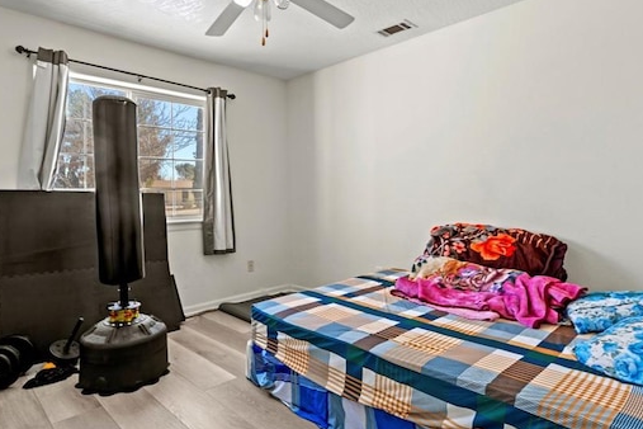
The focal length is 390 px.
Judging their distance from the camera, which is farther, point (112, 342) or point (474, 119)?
point (474, 119)

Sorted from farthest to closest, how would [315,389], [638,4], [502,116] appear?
[502,116] → [638,4] → [315,389]

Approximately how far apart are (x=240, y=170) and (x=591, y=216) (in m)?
2.96

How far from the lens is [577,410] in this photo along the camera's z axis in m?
1.21

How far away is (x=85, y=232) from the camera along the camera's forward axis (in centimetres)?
277

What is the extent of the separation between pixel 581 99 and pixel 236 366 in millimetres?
2765

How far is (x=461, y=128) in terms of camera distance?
119 inches

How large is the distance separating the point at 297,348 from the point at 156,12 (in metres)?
2.42

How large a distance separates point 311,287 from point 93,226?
87.8 inches

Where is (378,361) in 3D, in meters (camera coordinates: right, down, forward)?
(0.23, 0.60, 1.63)

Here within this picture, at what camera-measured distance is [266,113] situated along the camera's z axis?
4.20 metres

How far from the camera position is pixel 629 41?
231cm

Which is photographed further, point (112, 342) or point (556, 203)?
point (556, 203)

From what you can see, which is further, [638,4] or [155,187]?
[155,187]

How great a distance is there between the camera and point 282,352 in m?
2.02

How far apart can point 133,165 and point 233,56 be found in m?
1.75

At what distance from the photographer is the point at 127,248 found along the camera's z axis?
2292mm

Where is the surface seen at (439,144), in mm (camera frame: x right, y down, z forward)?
(948, -572, 3169)

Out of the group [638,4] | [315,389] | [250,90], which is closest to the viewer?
[315,389]

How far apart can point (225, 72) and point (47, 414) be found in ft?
10.2

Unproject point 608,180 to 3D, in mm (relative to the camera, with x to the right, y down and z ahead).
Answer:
(1731, -206, 2419)

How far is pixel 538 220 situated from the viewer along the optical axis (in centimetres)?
270

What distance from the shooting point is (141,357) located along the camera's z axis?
221 centimetres
